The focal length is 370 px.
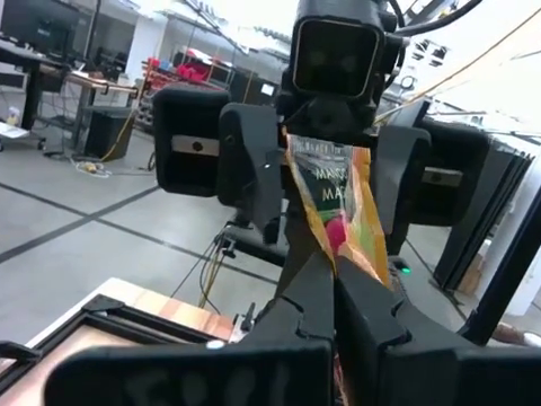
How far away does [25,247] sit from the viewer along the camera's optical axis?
237.8 centimetres

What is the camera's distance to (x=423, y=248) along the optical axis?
433.9 centimetres

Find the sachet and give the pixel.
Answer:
[335,244]

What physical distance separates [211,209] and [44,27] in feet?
7.73

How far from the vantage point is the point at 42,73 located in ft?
12.58

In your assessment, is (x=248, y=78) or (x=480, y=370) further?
(x=248, y=78)

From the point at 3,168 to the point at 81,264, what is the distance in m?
1.63

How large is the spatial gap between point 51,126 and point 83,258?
252.6 cm

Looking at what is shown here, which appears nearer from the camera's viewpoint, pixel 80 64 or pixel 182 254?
pixel 182 254

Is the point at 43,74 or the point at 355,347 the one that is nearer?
the point at 355,347

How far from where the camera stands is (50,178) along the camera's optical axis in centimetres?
346.4

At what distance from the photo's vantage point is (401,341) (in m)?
0.06

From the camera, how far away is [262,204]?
0.15 m

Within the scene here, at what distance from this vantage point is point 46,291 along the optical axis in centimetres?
206.5

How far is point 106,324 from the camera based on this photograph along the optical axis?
739mm

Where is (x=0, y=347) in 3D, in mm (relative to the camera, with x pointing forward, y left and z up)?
(593, 414, -223)

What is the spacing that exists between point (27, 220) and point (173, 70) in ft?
10.16

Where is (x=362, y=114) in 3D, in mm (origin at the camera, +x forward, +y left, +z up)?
(211, -54, 52)
